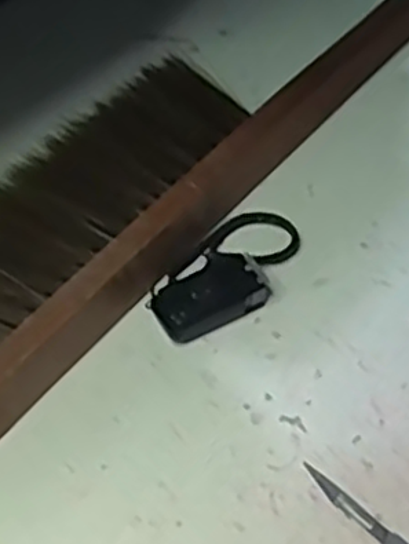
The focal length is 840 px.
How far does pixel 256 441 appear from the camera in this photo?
1.030ft

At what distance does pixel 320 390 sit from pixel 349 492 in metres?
0.04

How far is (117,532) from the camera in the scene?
0.955 ft

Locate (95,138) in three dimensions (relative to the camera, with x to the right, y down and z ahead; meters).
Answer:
(-0.051, -0.063, 0.400)

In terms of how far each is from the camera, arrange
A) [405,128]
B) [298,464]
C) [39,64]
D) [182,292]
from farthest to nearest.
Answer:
[39,64] > [405,128] > [182,292] > [298,464]

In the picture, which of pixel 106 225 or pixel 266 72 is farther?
pixel 266 72

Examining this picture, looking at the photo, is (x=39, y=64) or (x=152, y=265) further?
(x=39, y=64)

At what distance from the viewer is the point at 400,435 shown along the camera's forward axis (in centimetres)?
31.5

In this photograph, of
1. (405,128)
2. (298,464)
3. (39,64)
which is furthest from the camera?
(39,64)

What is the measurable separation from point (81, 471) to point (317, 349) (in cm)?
10.6

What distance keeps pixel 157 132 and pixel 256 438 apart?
0.16 m

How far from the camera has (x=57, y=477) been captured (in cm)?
30.6

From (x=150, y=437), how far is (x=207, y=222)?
10.1 cm

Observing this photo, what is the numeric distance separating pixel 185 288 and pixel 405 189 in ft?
0.41

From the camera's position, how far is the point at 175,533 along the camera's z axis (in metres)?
0.29

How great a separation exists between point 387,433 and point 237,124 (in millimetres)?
162

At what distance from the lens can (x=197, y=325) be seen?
337 mm

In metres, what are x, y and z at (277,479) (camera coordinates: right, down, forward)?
(0.027, 0.076, 0.304)

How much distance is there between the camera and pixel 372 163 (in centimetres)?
41.7

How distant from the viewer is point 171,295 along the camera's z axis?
344 millimetres

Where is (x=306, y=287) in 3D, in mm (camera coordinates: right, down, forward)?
(44, 7, 362)

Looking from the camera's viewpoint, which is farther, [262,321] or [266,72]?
[266,72]

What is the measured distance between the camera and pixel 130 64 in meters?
0.49
